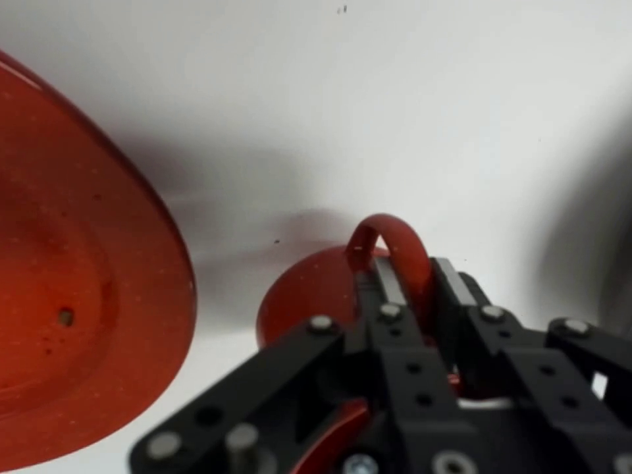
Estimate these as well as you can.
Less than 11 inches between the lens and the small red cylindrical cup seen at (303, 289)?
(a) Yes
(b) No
(a)
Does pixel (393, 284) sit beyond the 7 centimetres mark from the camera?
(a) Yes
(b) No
(a)
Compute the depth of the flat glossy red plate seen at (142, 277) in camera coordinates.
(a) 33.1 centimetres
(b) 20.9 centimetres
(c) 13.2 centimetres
(b)
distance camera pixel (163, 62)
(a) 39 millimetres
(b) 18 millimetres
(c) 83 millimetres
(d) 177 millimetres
(d)
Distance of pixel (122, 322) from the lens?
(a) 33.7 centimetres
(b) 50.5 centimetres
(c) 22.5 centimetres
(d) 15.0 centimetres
(c)
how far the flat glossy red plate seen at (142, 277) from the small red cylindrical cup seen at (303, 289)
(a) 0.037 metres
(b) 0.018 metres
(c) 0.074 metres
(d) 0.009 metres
(c)
